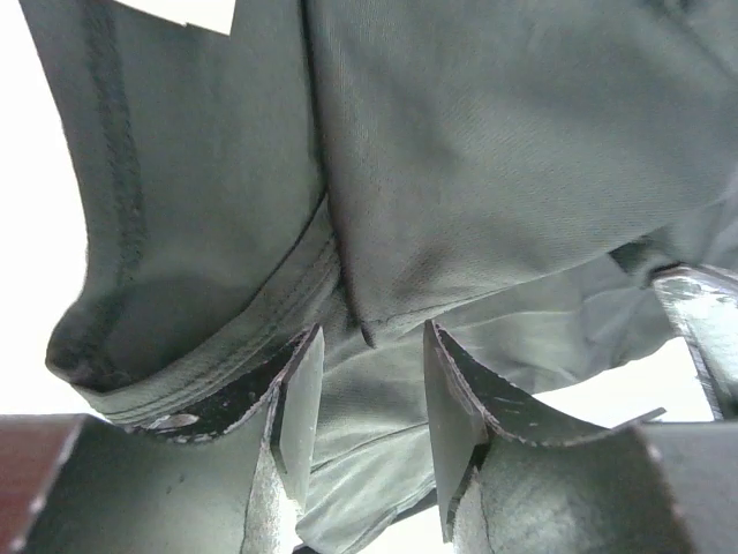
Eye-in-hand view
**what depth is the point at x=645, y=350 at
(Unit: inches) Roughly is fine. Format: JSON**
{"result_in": 16}

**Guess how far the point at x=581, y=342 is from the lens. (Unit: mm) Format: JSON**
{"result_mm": 313}

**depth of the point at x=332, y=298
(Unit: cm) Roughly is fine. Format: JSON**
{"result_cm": 17}

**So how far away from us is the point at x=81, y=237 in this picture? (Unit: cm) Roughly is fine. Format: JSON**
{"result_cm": 11}

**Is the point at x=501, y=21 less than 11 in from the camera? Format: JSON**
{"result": true}

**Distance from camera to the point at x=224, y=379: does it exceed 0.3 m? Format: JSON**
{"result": false}

